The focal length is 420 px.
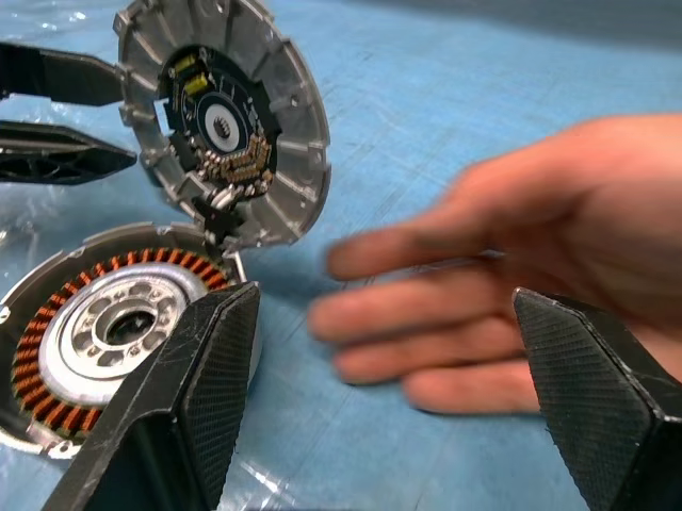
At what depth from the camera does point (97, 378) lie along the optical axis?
141 mm

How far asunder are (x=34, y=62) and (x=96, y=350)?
171 mm

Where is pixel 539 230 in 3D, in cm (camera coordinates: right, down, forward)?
(6.3, -0.8, 12.7)

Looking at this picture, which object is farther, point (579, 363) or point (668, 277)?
point (668, 277)

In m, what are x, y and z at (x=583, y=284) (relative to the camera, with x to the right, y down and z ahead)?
(0.077, 0.009, 0.128)

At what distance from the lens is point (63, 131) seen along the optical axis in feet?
0.62

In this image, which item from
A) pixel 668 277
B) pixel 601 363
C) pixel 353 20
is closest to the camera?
pixel 601 363

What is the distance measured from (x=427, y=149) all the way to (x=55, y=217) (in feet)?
0.77

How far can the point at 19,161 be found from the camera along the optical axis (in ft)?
0.60

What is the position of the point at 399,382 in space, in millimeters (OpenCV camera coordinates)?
(27, 52, 172)

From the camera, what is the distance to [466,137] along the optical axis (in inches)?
11.28

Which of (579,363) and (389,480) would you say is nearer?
(579,363)

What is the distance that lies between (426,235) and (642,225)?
0.187ft

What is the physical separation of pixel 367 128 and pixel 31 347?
9.23 inches

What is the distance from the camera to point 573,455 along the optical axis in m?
0.08

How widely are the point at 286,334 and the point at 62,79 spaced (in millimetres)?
189

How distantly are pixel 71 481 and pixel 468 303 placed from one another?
0.12 metres

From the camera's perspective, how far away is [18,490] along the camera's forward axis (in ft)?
0.49

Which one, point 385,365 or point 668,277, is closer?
point 668,277

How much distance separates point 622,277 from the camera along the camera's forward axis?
0.12 metres

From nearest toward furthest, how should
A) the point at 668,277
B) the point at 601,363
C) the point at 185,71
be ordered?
1. the point at 601,363
2. the point at 668,277
3. the point at 185,71

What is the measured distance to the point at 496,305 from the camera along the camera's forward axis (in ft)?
0.47

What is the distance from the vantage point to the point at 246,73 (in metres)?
0.13
